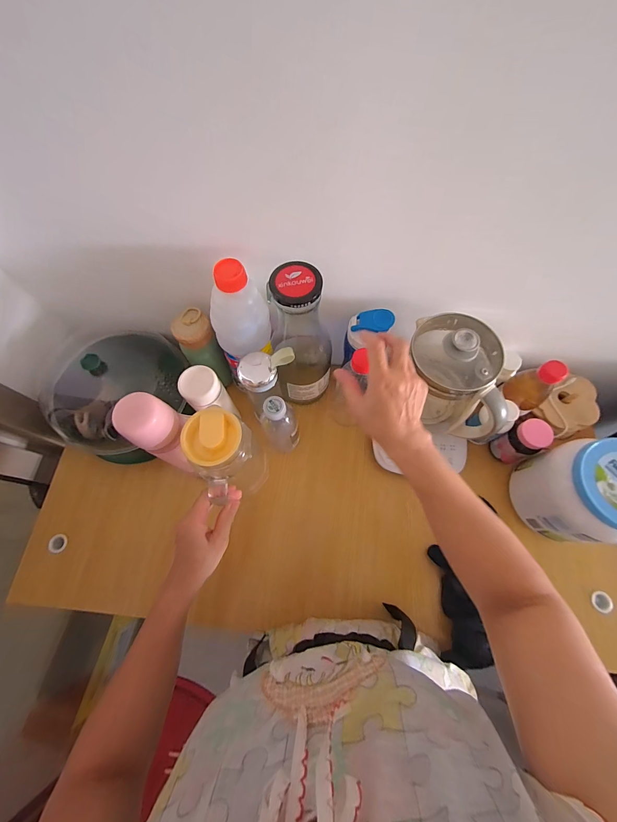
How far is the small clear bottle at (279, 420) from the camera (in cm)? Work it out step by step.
Endpoints: (266, 397), (293, 449)
Physical size ~ 9.7 cm
Size in pixels = sqrt((293 - 266)**2 + (449 - 397)**2) = 59 px
Focal length ~ 320 px
Depth = focal length * physical size / size in pixels = 320 * 9.7 / 59 = 52.6 cm
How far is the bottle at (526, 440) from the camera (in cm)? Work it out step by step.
Endpoints: (490, 453), (551, 427)
Physical size ~ 11.3 cm
Size in pixels = sqrt((551 - 490)**2 + (453 - 427)**2) = 66 px
Depth = focal length * physical size / size in pixels = 320 * 11.3 / 66 = 54.8 cm
